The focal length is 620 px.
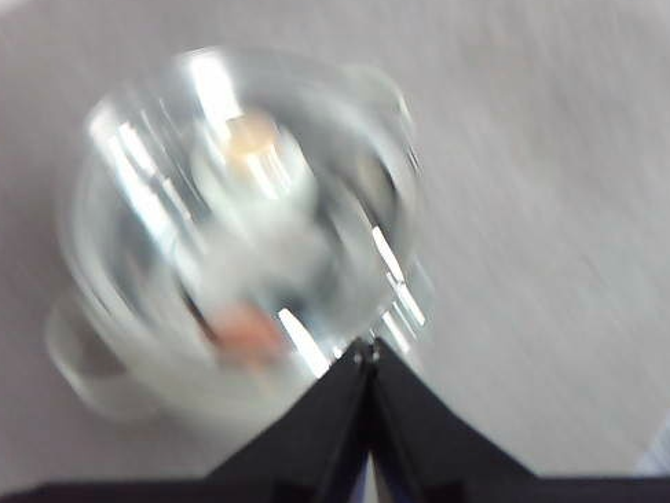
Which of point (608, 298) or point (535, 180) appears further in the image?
point (535, 180)

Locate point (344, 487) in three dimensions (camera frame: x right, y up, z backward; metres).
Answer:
(0.002, -0.036, -0.097)

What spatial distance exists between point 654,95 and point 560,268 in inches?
10.46

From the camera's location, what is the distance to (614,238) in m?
0.590

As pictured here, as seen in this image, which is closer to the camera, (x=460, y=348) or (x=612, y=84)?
(x=460, y=348)

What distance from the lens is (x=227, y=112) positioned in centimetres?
48.0

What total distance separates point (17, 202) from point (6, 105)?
127mm

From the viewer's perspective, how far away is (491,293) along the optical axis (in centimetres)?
55.9

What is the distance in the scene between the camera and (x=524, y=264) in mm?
574

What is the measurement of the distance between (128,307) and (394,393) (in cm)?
33.0

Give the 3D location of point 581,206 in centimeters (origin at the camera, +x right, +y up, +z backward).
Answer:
(24.4, 4.4, -60.8)

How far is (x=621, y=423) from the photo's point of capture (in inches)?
19.79

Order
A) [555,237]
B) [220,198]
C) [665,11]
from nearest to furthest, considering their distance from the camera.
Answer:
1. [220,198]
2. [555,237]
3. [665,11]

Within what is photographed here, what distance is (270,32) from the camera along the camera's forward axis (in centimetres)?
72.5

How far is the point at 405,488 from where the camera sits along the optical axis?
0.084 meters

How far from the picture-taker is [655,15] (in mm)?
745

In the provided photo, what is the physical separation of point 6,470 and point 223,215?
270mm

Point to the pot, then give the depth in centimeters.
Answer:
[241, 232], 39.4 centimeters

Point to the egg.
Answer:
(244, 329)
